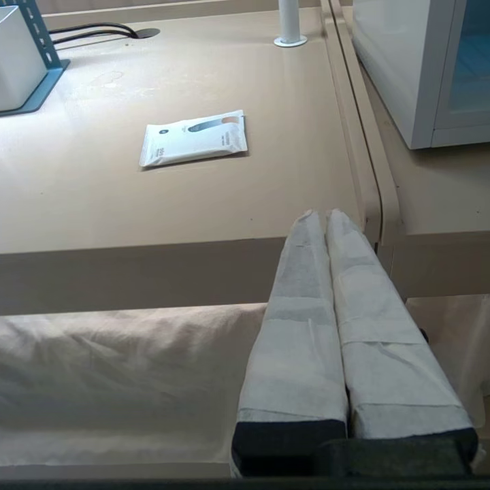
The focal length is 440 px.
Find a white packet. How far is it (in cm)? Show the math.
Pixel: (194, 137)
Opposite edges: (142, 148), (244, 130)
Apparent size = √((244 - 142)² + (148 - 130)²) = 104 px
Real size ≈ 12.4 cm
Depth = focal length × real size / apparent size = 440 × 12.4 / 104 = 52.5 cm
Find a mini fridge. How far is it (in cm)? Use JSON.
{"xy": [394, 82], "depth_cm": 49.1}
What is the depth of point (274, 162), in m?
0.490
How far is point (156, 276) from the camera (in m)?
0.440
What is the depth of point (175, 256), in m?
0.419
